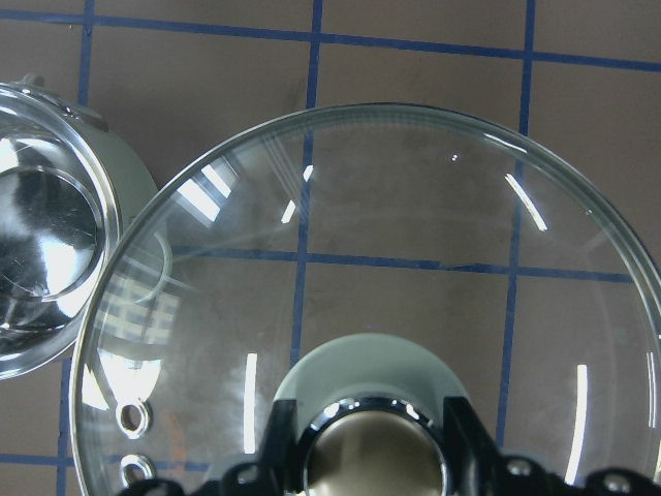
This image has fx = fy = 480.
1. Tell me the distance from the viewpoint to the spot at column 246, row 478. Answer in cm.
Around 10.7 centimeters.
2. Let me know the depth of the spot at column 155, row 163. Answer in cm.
It's 51.0 centimeters away.
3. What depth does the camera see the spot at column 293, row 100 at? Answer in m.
The camera is 0.515 meters from the spot at column 293, row 100.
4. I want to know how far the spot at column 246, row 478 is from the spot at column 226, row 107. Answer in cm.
Straight line: 46.2 centimeters.
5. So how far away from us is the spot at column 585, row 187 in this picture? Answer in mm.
It's about 187 millimeters away.
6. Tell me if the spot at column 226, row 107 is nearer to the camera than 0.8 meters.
yep
